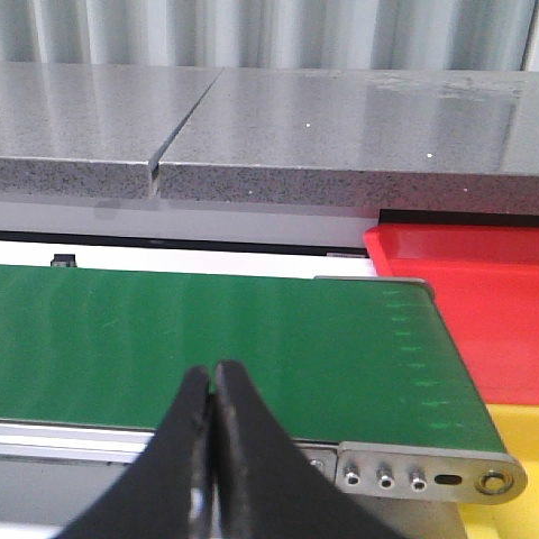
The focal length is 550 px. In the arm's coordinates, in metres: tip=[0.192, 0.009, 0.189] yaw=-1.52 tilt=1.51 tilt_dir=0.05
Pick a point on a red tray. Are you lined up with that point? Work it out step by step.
Red tray: at (493, 304)
Going straight down, the gripper lands: below the picture
Offset right in the picture ≈ 0.244 m
Offset up in the picture ≈ 0.332 m
Picture right, in the arm's axes = (cos(yaw), sin(yaw)) = (cos(-1.52), sin(-1.52)) = (0.051, -0.999)
Picture up, in the arm's axes = (-sin(yaw), cos(yaw)) = (0.999, 0.051)
Move = offset right · picture right + offset up · picture up = 0.244 · (0.051, -0.999) + 0.332 · (0.999, 0.051) = (0.344, -0.227) m
New position = tip + move = (0.192, 0.009) + (0.344, -0.227) = (0.536, -0.218) m
Length of the move = √(0.344² + (-0.227)²) = 0.412 m
Lined up (within 0.02 m)? 0.412 ≥ 0.02, so no
